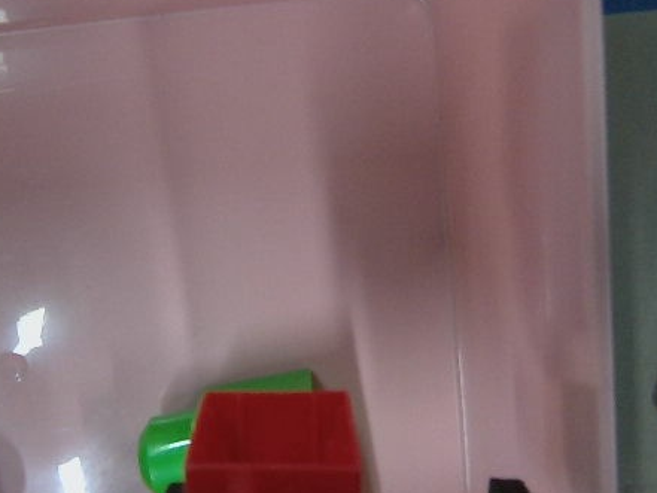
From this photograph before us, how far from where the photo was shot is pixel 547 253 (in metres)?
0.156

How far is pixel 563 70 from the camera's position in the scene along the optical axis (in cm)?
13.7

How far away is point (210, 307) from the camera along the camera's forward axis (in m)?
0.235

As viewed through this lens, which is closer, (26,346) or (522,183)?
(522,183)

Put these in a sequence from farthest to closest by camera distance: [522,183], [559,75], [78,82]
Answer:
[78,82], [522,183], [559,75]

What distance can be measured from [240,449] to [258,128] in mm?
112

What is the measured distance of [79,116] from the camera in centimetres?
22.5

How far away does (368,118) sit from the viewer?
22.9cm

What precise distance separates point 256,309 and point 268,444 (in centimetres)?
8.4

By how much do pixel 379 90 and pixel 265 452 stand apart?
0.125 m

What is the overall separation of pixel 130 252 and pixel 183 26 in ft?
0.250

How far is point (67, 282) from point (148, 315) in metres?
0.029

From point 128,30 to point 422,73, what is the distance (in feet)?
0.315

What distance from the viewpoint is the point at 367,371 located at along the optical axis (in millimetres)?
240

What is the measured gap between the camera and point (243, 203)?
23.1cm

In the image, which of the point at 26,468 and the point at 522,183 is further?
the point at 26,468

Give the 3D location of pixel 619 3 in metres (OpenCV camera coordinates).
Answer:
(0.093, -0.078, 0.230)

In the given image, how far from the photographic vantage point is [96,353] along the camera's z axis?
236 mm

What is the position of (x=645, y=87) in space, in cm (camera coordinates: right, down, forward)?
(10.4, -5.2, 23.4)

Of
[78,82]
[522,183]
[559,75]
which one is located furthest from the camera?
[78,82]

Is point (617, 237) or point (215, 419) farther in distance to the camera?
point (617, 237)

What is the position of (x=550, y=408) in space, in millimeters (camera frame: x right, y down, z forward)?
(54, 39, 170)

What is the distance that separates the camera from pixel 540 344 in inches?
6.79
